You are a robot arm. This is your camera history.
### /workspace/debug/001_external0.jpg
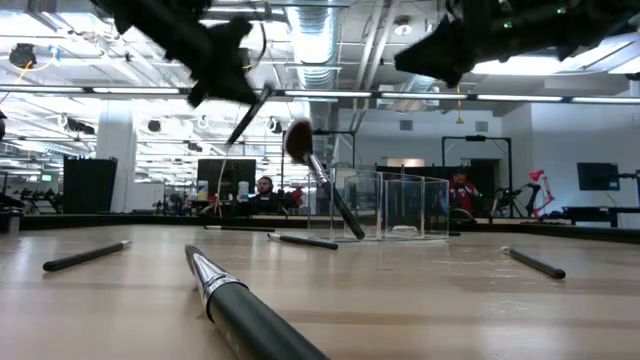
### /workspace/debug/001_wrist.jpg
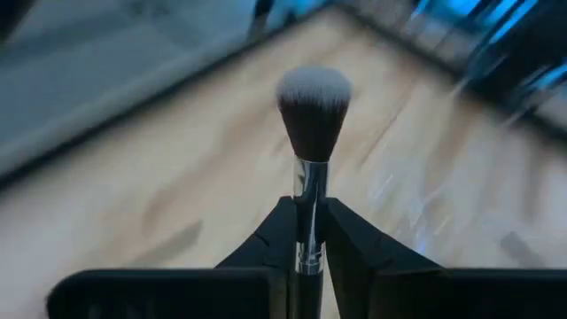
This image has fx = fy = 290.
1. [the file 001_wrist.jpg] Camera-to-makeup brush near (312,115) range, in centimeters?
8 cm.
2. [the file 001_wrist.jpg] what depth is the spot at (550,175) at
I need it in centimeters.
48 cm.
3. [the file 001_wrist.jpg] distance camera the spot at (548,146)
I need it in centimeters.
52 cm.
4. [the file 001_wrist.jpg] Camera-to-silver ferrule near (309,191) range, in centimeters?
10 cm.
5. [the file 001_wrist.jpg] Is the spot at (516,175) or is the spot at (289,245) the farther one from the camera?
The spot at (516,175).
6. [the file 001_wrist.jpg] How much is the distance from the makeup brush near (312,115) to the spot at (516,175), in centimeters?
52 cm.
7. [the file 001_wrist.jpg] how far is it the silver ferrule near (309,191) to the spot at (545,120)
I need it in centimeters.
66 cm.
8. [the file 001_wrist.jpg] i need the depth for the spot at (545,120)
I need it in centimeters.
53 cm.
